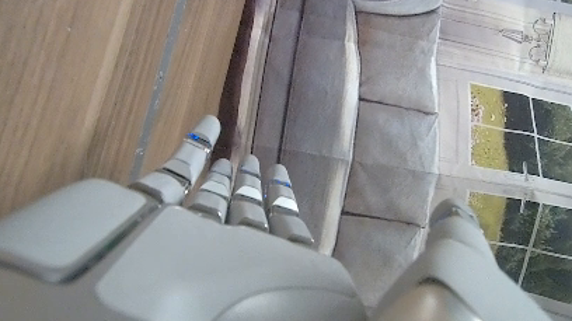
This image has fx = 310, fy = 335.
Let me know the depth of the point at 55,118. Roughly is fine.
Around 16 cm.
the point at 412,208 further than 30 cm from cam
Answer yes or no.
Yes.
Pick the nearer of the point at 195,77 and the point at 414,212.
The point at 195,77.
